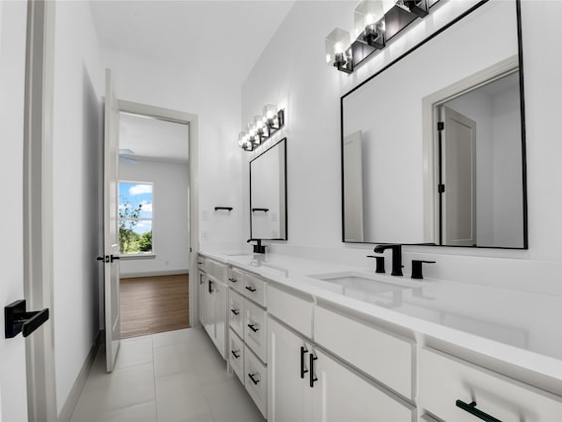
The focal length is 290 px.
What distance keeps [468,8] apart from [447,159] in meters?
0.57

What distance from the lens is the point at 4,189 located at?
564mm

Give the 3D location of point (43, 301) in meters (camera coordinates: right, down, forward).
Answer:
(-0.87, 0.33, 1.08)

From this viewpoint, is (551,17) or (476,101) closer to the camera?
(551,17)

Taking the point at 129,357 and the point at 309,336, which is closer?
the point at 309,336

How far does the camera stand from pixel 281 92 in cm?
258

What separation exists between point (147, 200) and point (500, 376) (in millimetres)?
7232

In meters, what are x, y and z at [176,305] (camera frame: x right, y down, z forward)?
(-1.46, 1.33, 4.07)

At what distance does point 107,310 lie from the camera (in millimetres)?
2156

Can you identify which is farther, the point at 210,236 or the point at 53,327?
the point at 210,236

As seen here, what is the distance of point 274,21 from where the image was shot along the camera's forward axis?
2.54m

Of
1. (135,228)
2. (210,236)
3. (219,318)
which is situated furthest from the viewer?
(135,228)

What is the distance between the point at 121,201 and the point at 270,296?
632cm

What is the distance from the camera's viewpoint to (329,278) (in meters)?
1.37

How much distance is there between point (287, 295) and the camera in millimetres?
1242

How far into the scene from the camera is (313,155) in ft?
6.89

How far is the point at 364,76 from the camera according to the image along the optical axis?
1.62m

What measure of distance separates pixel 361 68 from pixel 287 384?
1671mm

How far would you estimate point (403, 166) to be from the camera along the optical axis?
1377 mm

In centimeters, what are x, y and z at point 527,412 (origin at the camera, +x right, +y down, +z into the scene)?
(41, 34, 47)

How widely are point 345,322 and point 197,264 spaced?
101 inches

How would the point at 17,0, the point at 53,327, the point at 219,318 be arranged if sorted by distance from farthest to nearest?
1. the point at 219,318
2. the point at 53,327
3. the point at 17,0

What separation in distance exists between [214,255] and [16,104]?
192 cm
